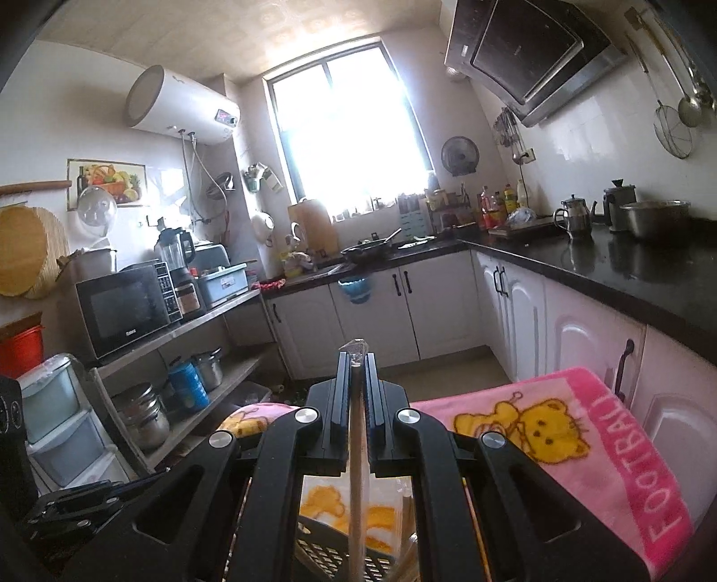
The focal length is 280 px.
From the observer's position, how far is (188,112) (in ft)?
3.796

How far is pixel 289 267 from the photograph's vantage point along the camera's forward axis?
2.008 m

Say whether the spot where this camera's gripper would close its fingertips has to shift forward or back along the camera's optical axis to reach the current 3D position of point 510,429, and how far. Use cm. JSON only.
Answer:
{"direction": "forward", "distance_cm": 21.2}

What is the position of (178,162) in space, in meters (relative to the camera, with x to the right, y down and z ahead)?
(-1.219, -0.911, 1.439)

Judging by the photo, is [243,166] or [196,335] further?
[243,166]

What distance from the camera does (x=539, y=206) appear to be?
1.364 metres

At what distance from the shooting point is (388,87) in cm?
181.0

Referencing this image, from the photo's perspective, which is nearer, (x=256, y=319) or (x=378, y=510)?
(x=378, y=510)

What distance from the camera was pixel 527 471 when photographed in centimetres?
5.1

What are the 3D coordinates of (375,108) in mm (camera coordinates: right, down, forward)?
(162, -1531, 1876)

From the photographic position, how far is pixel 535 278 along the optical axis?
0.664 m

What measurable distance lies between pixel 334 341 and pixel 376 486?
4.405 feet

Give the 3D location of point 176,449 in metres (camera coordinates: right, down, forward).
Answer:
(-0.722, 0.623, 0.798)

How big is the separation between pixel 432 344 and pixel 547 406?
1.227 m

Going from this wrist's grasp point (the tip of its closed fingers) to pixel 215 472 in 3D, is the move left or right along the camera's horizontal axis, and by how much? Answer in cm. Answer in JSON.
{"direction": "left", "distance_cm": 3.6}

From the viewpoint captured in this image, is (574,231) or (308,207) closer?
(574,231)

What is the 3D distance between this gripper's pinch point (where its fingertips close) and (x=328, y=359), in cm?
161.5

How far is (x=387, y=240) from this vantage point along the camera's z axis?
1596 millimetres

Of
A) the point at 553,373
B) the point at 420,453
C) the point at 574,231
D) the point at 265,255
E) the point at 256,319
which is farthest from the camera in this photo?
the point at 265,255

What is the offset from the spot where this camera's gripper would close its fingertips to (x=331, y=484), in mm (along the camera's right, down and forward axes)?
(-37, 248, 211)

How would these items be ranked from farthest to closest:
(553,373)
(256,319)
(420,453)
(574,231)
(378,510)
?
(256,319)
(574,231)
(553,373)
(378,510)
(420,453)

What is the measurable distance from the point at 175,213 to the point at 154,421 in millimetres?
1301

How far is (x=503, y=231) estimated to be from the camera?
3.164 feet

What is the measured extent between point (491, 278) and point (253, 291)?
1.280 metres

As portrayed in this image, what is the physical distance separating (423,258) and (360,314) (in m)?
0.473

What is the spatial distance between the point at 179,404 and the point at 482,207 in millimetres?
1972

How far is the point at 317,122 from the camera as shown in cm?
199.5
